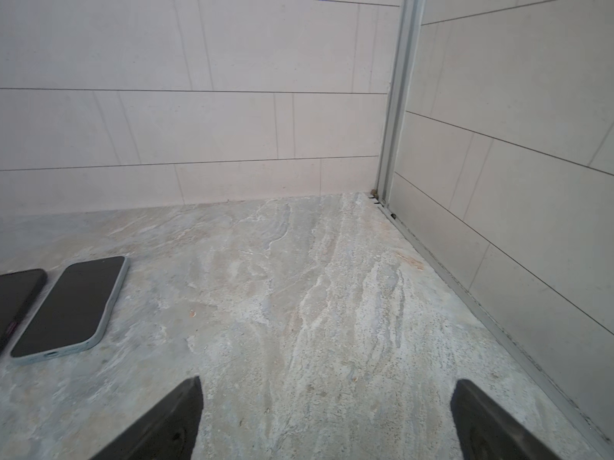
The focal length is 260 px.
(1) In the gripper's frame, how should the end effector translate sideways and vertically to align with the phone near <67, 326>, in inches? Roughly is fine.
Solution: left 11, then down 4
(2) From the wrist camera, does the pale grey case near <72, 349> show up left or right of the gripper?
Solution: left
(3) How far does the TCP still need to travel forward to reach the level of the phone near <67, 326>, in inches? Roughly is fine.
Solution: 6
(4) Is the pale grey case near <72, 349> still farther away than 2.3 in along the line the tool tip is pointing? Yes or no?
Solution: yes
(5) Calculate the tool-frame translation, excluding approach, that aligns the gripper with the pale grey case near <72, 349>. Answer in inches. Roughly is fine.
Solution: left 10, then down 5
